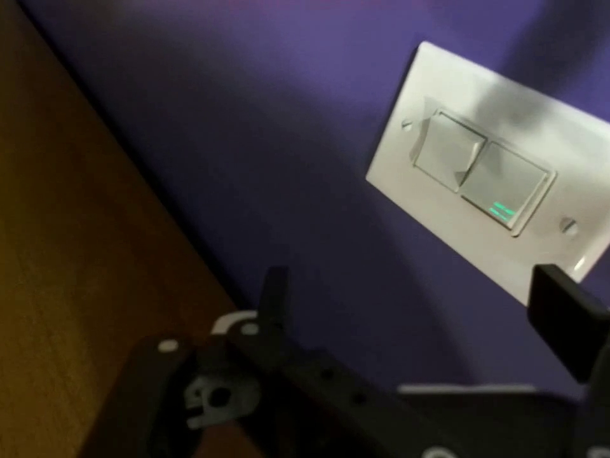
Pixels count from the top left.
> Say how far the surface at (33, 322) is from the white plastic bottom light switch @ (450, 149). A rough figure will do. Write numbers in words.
Twenty-seven centimetres
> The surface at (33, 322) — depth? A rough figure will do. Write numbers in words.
Thirty centimetres
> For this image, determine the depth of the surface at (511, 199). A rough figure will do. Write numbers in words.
Twenty centimetres
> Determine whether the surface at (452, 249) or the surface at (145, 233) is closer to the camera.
The surface at (452, 249)
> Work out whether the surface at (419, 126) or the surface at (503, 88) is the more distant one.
The surface at (419, 126)
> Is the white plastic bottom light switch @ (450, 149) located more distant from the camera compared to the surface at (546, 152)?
Yes
